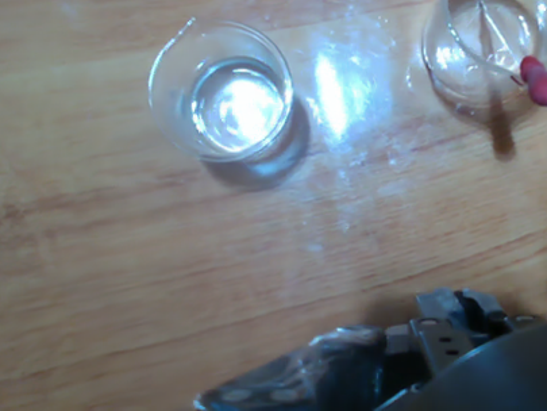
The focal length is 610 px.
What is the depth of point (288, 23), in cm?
39.7
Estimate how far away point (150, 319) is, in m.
0.389
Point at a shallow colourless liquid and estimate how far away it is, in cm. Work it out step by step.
Pixel: (237, 106)
Endpoints: (194, 125), (281, 81)
Size in the image = √((281 − 194)² + (125 − 81)²) = 97 px
True size ≈ 6.1 cm
Depth = focal length × true size ÷ size in the image = 610 × 6.1 ÷ 97 = 38.4 cm
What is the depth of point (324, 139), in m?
0.394
